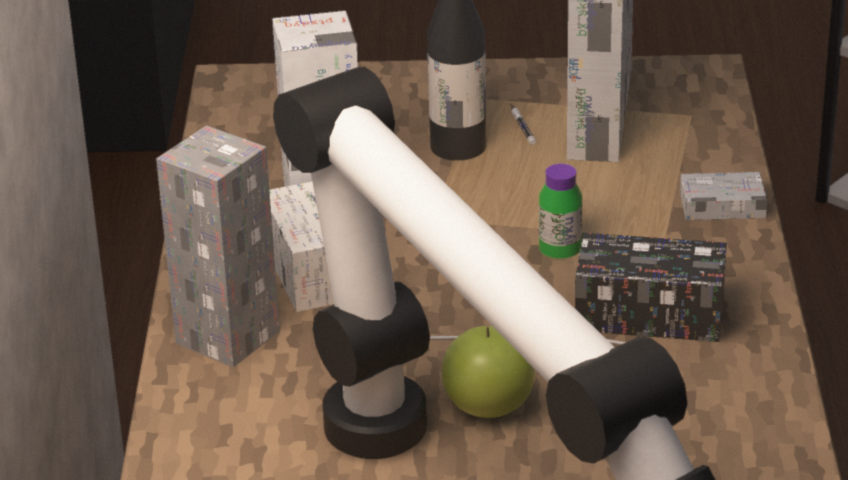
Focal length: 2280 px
**Question:** Looking at this photo, is the spot at column 290, row 235 farther from the camera than the spot at column 835, row 42?
**Answer:** no

**Question:** Looking at this photo, is the spot at column 543, row 322 farther from the camera than the spot at column 485, row 204?
**Answer:** no

**Question:** What's the camera depth reading for the bottle located at column 560, row 213?
**Answer:** 222 centimetres

**Question:** Say the depth of the box located at column 723, row 196.
**Answer:** 229 centimetres

**Question:** camera to the spot at column 739, row 434 distance pls
**Answer:** 201 centimetres

**Question:** Work out how far the spot at column 173, row 307 is from the camera's viewpoint.
**Answer:** 212 centimetres

**Question:** Now find how far the bottle located at column 560, row 213 is from the box located at column 723, row 196.
**Answer:** 18 centimetres

**Question:** Along the viewing direction, how far away is the spot at column 656, row 274?
**Answer:** 210 centimetres

